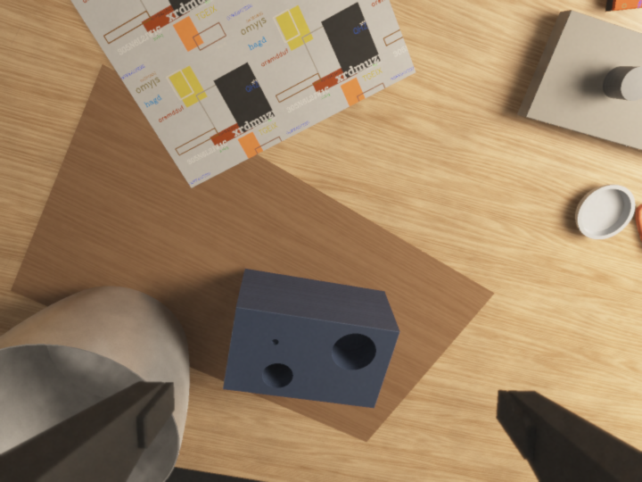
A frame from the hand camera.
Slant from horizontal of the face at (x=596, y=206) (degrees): 0
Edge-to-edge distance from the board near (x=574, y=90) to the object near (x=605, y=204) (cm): 3
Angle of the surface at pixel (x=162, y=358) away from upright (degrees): 6
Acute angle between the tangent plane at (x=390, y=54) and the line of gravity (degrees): 90
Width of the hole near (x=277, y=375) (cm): 3
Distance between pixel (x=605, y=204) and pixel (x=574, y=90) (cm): 12
